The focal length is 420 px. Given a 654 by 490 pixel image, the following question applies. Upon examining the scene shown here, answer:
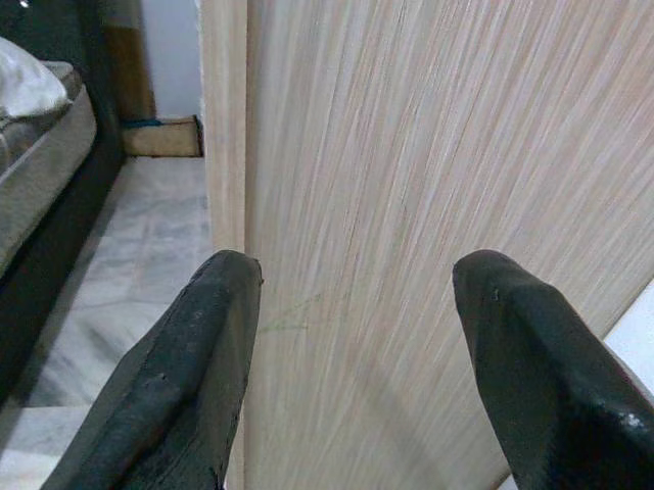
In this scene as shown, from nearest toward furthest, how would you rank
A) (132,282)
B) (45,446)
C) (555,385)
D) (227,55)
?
(555,385) → (227,55) → (45,446) → (132,282)

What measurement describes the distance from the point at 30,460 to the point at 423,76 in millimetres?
906

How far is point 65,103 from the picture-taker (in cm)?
102.4

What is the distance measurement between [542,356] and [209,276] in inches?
2.33

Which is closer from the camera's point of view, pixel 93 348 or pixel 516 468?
pixel 516 468

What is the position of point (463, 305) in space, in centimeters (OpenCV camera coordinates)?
(3.3, 1.5, 9.9)

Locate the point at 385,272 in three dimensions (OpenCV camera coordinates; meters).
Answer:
(0.029, 0.014, 0.205)

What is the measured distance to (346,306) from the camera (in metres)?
0.219

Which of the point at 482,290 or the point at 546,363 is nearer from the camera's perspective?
the point at 546,363

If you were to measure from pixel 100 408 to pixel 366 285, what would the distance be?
0.532ft

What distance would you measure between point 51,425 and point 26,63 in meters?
0.739

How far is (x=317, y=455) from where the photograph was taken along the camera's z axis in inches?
12.21

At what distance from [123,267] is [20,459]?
47.1 cm

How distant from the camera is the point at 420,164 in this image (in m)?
0.170

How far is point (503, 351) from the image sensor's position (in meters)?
0.076

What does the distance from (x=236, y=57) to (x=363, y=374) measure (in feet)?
0.647

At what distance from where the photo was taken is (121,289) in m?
1.022

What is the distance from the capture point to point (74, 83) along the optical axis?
110.6 centimetres

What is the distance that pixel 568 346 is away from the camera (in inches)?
2.43

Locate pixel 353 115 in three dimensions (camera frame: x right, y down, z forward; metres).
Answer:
(0.010, -0.047, 0.153)

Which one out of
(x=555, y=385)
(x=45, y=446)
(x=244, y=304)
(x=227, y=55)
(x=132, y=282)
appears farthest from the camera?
(x=132, y=282)

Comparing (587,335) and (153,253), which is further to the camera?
(153,253)

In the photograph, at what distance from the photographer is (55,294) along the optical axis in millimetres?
975
